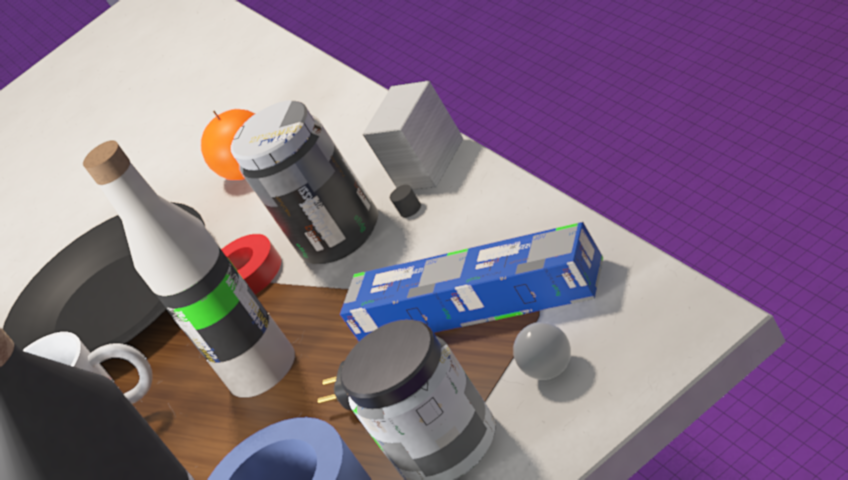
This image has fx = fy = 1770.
Estimate the distance from the camera to the cap at (405, 201).
Answer:
Roughly 1.46 meters.
Depth to the jar at (417, 402), please.
Answer:
Roughly 1.15 meters.
How much distance separates the camera from the box at (479, 282)?
Answer:
Roughly 1.28 meters.
Please tell me the depth of the spot at pixel (736, 77) as seen from the camera.
Answer:
Roughly 2.74 meters.
